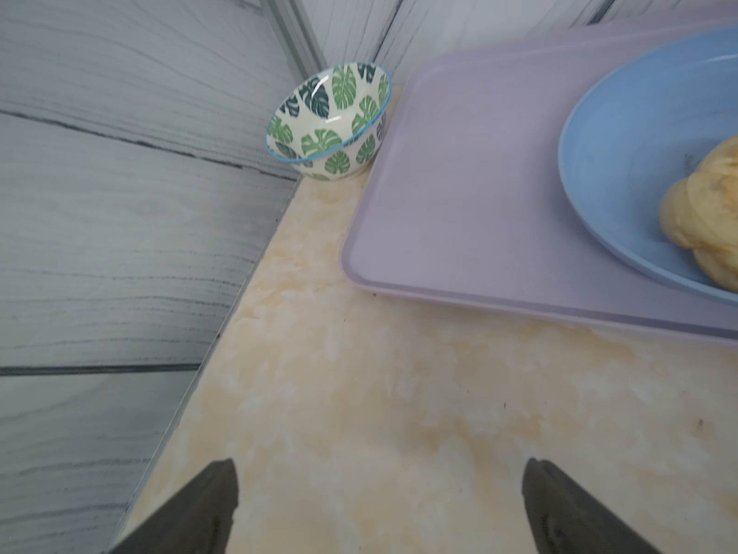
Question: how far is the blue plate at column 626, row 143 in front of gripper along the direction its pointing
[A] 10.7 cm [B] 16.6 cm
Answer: B

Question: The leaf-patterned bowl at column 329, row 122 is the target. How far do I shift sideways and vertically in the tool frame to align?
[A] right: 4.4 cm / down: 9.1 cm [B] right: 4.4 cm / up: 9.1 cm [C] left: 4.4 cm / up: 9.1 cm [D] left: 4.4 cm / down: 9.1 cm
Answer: C

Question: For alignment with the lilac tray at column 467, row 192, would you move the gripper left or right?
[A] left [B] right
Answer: B

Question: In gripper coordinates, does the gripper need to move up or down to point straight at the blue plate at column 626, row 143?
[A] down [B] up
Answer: B

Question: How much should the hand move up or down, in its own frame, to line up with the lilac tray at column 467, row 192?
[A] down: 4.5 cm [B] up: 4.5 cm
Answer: B

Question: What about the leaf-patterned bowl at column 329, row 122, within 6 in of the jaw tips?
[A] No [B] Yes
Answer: A

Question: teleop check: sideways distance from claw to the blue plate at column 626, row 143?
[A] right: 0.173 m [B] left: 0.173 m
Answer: A

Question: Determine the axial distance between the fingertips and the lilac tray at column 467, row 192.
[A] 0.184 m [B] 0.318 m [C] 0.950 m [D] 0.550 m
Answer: A

